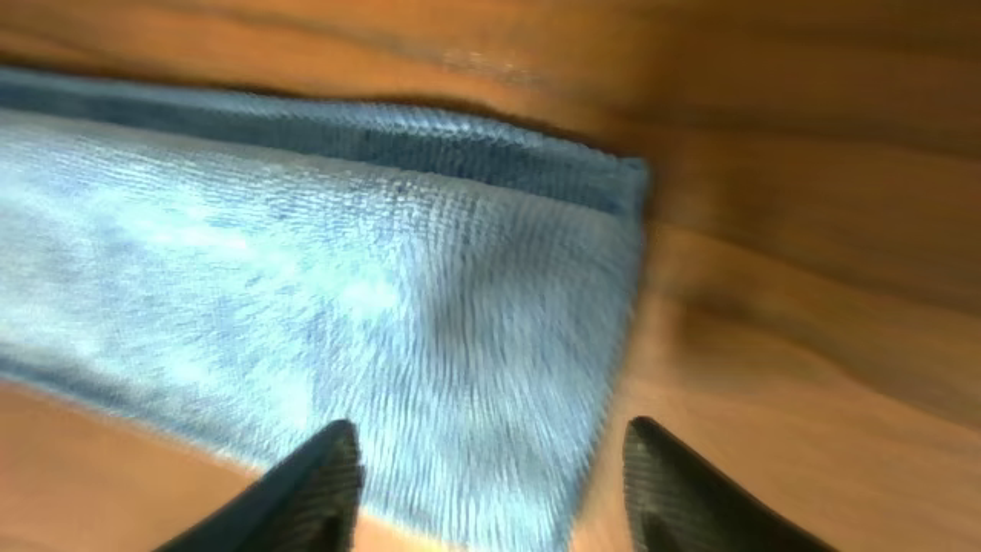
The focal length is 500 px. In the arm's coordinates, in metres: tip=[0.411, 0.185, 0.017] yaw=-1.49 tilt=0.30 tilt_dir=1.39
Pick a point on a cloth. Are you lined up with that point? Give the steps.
Cloth: at (295, 262)
Where the gripper would land: (519, 380)
Error right in the picture ≈ -0.060 m
Error up in the picture ≈ 0.024 m
Picture right, in the arm's axes = (cos(yaw), sin(yaw)) = (cos(-1.49), sin(-1.49)) = (0.081, -0.997)
Picture up, in the arm's axes = (-sin(yaw), cos(yaw)) = (0.997, 0.081)
Move = error right * picture right + error up * picture up = -0.060 * (0.081, -0.997) + 0.024 * (0.997, 0.081) = (0.019, 0.062) m
Target = tip + move = (0.411, 0.185) + (0.019, 0.062) = (0.430, 0.247) m
Length of the move = sqrt(0.019^2 + 0.062^2) = 0.065 m
Lined up (within 0.02 m)? 0.065 >= 0.02, so no
